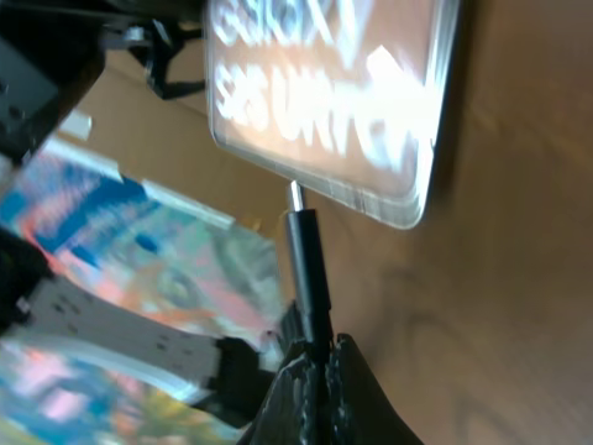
I'm wondering how far the spot at pixel column 35, row 192 is from the spot at pixel column 581, row 323.
A: 0.273 m
B: 1.030 m
C: 0.661 m
D: 0.425 m
=> B
what is distance of the spot at pixel column 35, row 192 to the camera
A: 0.920 m
B: 0.556 m
C: 0.336 m
D: 0.203 m
=> A
How far is the spot at pixel column 59, row 366 from me, looking through this camera?
A: 0.796 m
B: 1.150 m
=> B
how much behind the spot at pixel column 581, row 323 is the spot at pixel column 482, row 331
A: 0.154 m
B: 0.106 m
C: 0.073 m
=> C
What's nearer the camera in this picture, the spot at pixel column 407, row 302 or the spot at pixel column 583, row 396?
A: the spot at pixel column 407, row 302
B: the spot at pixel column 583, row 396
=> B
what depth is the spot at pixel column 54, row 168 at
A: 0.400 m
B: 0.601 m
C: 0.902 m
=> C
The spot at pixel column 583, row 396 is how far from the spot at pixel column 59, row 366?
A: 1.271 m
B: 0.602 m
C: 0.285 m
D: 2.682 m
=> A
